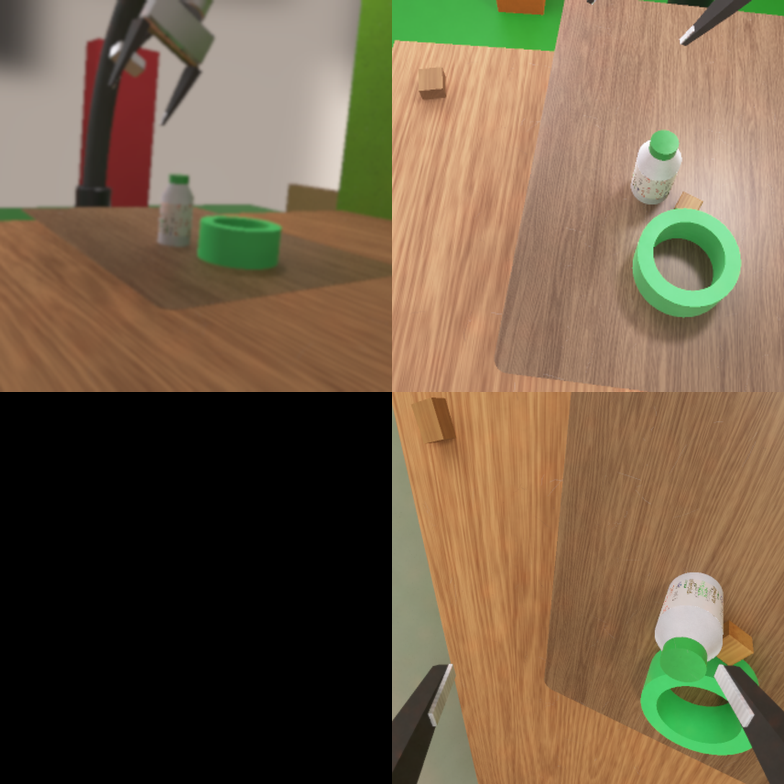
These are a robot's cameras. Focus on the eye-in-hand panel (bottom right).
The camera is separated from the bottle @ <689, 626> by 8in.
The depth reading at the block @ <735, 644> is 11in.
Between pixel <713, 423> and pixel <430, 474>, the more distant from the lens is pixel <430, 474>.
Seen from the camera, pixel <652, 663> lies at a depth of 13in.
